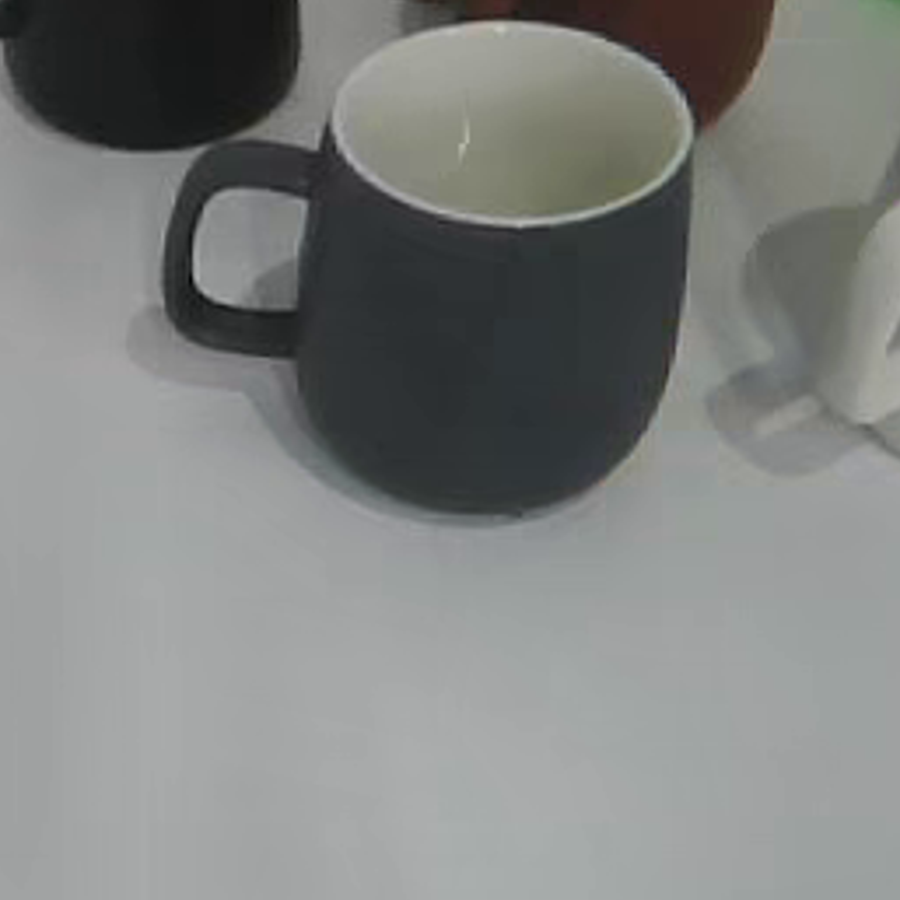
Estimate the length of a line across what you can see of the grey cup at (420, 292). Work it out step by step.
Real size ≈ 10.9 cm
Edge pixels: (384, 493), (470, 21)
Size in pixels = √((470 - 384)² + (493 - 21)²) = 480 px
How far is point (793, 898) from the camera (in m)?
0.33
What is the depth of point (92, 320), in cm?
45.7
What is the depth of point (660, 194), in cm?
35.1
